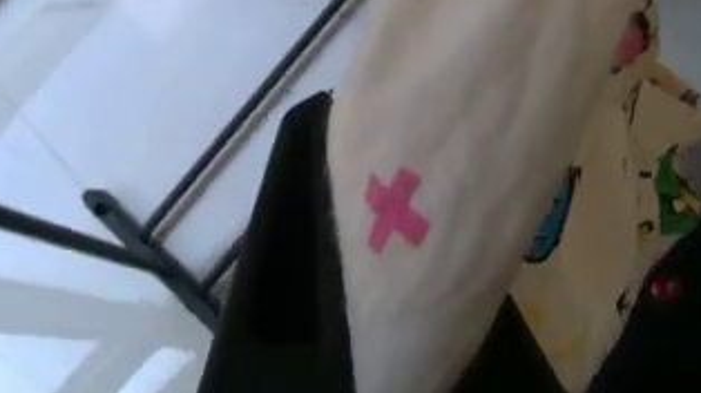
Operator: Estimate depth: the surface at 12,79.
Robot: 104.0 cm
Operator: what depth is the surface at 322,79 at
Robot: 100.4 cm
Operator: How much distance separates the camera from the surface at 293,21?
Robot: 101.1 cm
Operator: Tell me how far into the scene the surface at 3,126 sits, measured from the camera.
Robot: 103.0 cm
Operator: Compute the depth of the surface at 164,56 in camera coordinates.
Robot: 102.5 cm
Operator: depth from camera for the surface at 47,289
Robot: 97.9 cm
